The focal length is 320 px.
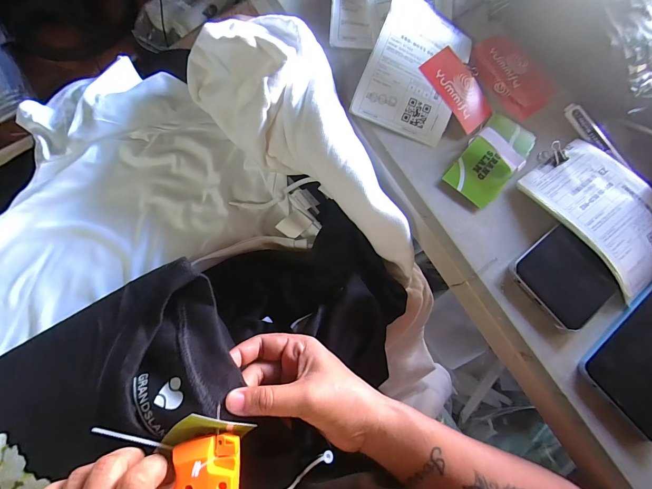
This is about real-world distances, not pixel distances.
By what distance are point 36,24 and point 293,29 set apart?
4.793 feet

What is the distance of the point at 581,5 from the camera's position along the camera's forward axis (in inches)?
12.44

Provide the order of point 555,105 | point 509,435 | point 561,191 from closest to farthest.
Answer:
point 561,191, point 555,105, point 509,435

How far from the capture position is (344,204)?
12.88 inches

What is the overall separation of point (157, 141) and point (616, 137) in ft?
1.725

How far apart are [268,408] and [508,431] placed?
46.7 centimetres

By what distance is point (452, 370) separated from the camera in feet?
1.781

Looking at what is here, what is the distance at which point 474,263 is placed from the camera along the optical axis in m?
0.299

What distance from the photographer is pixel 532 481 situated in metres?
0.251

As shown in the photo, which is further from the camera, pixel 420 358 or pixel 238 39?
pixel 420 358

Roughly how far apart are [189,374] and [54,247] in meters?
0.245

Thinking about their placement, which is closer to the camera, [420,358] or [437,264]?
[437,264]

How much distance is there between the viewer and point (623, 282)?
0.288m

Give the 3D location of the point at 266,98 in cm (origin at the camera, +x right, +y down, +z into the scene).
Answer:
(-6.0, -14.6, 31.6)

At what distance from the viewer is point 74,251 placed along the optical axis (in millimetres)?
350

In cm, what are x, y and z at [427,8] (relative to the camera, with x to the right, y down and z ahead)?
(11.2, -26.2, 35.2)

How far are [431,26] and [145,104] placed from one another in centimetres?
33.4

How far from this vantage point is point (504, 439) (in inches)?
19.45

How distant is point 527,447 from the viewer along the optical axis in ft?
1.509

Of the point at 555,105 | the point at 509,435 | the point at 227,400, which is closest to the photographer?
the point at 227,400

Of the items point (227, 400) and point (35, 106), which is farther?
point (35, 106)

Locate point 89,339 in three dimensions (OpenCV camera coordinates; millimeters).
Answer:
(-205, 82, 274)

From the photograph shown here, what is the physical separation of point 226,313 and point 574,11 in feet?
1.544
